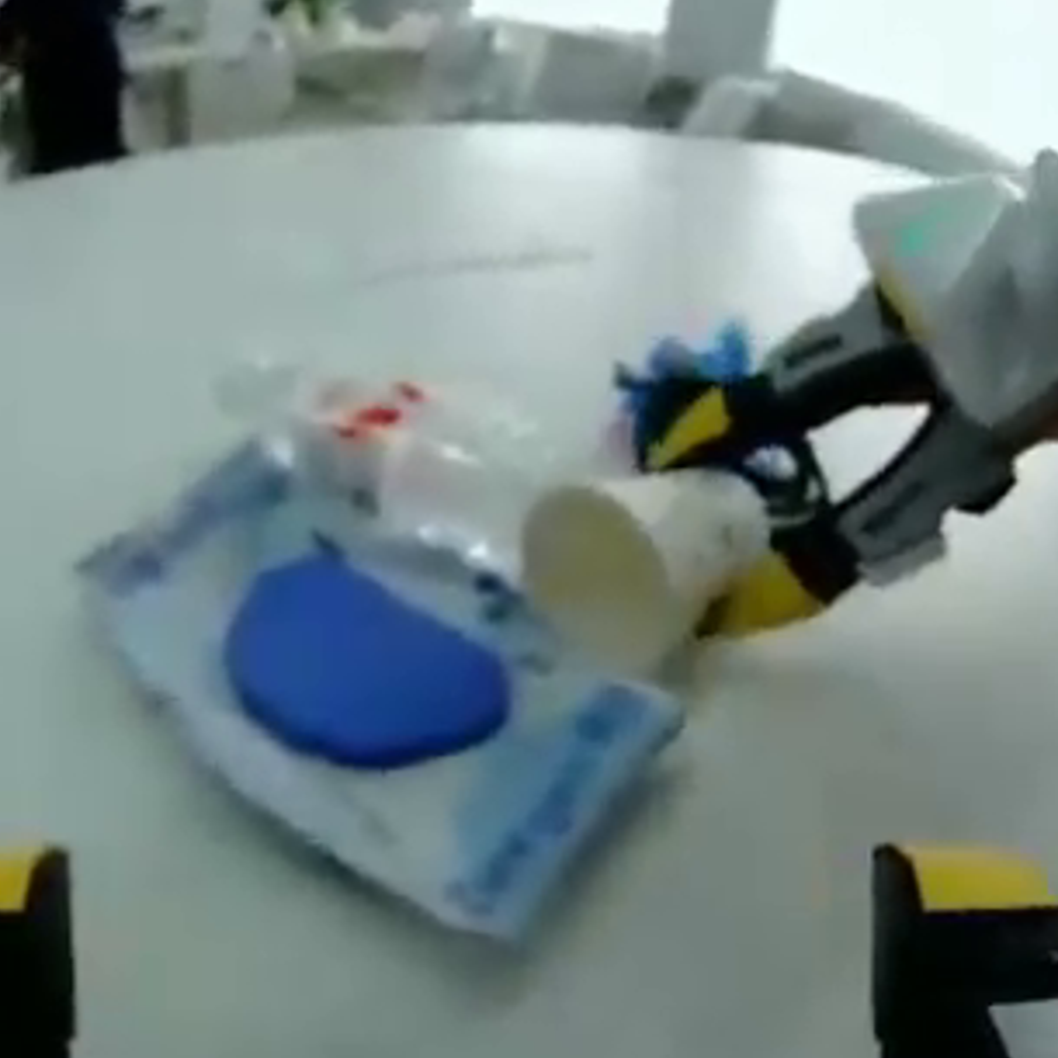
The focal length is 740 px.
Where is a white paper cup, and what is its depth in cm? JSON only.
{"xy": [626, 560], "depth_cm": 23.7}
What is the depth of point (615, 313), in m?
0.516
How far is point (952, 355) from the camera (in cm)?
16.8
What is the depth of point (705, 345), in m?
0.490
